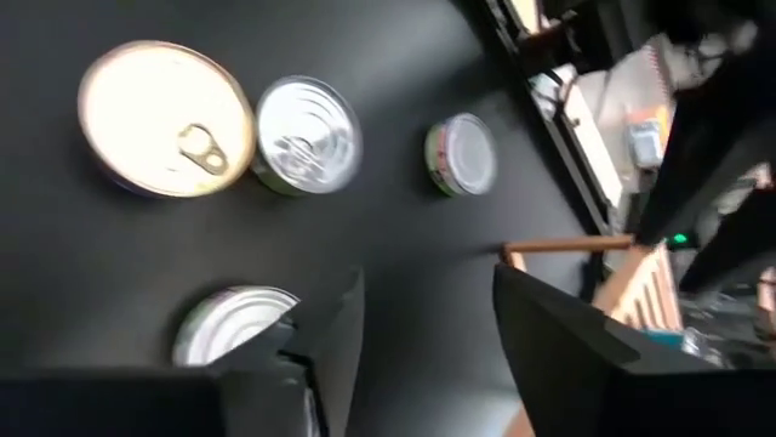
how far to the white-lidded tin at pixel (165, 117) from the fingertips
Approximately 186 millimetres
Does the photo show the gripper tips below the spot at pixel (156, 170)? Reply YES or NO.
YES
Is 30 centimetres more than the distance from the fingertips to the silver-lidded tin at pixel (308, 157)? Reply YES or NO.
YES
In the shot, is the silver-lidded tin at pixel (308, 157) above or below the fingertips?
Above
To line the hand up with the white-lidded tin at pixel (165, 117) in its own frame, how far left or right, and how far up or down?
Left: 132 millimetres; up: 32 millimetres
